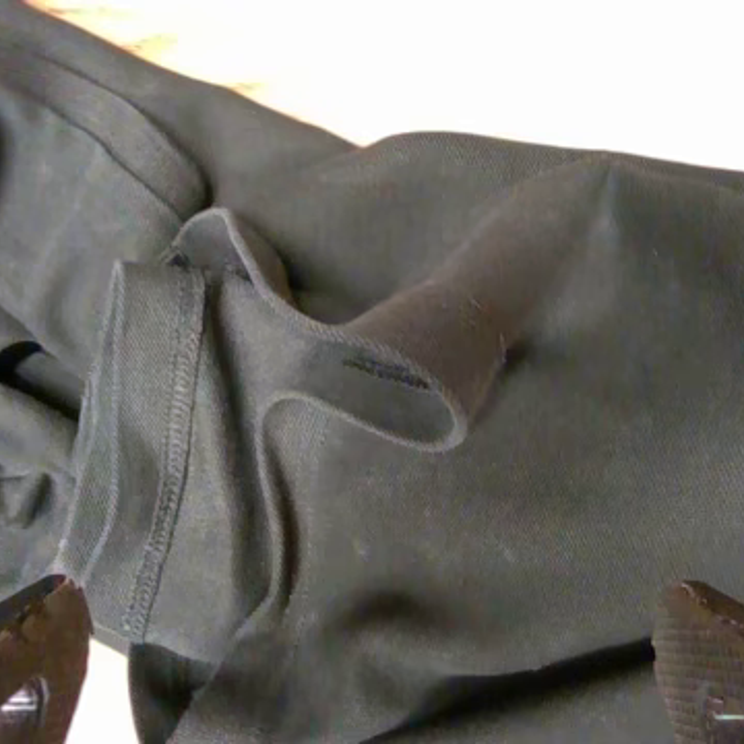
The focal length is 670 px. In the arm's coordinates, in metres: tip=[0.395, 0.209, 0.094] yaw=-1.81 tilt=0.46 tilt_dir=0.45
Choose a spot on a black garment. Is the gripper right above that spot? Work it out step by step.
Black garment: pixel (406, 391)
Going straight down, the gripper lands at: (459, 489)
Error right in the image: about -0.010 m
Error up in the image: about 0.025 m
Image right, in the arm's axes = (cos(yaw), sin(yaw)) = (cos(-1.81), sin(-1.81)) = (-0.237, -0.972)
Image up, in the arm's axes = (-sin(yaw), cos(yaw)) = (0.972, -0.237)
Move = error right * image right + error up * image up = -0.010 * (-0.237, -0.972) + 0.025 * (0.972, -0.237) = (0.027, 0.004) m
New position = tip + move = (0.395, 0.209) + (0.027, 0.004) = (0.422, 0.213) m
Length of the move = sqrt(0.027^2 + 0.004^2) = 0.027 m
Lined up (within 0.02 m)? 0.027 >= 0.02, so no
